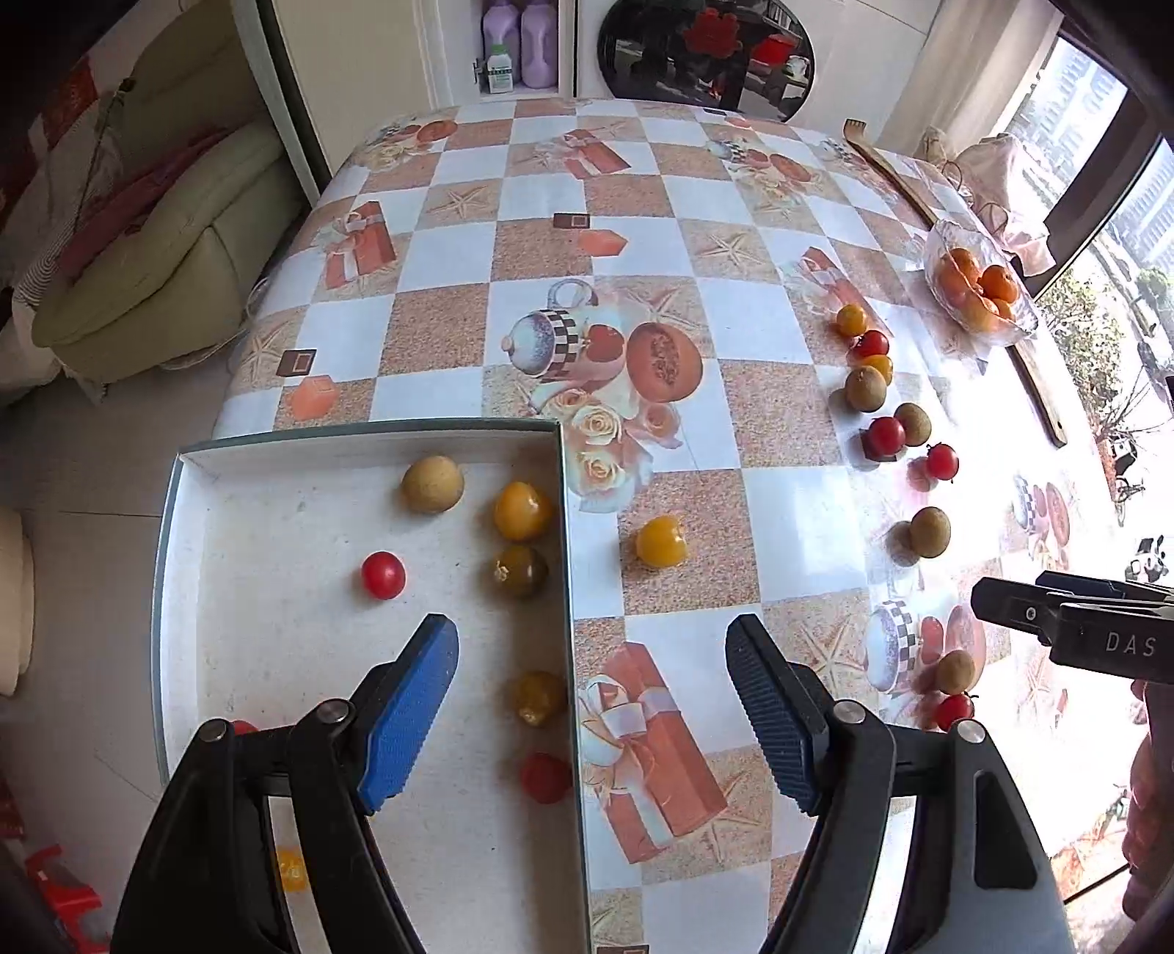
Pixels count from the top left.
From the lens, the white tray is about 0.17 metres away.
In reality, the yellow tomato at pixel (523,511) is 0.02 metres wide.
The dark tomato at pixel (939,461) is at a depth of 0.21 metres.
